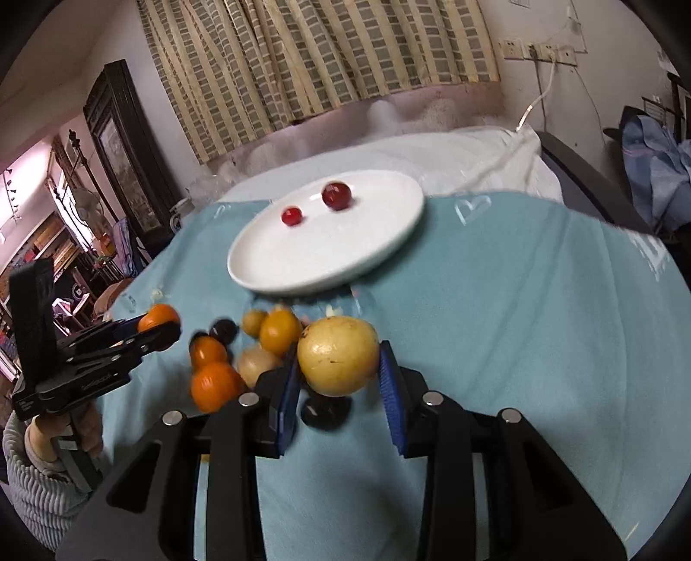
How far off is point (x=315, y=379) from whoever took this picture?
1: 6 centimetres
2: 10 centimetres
2

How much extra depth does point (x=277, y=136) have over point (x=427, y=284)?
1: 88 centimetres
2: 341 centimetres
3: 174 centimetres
1

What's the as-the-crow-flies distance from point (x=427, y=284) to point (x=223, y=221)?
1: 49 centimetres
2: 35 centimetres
1

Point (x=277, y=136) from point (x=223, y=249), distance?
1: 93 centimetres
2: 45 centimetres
1

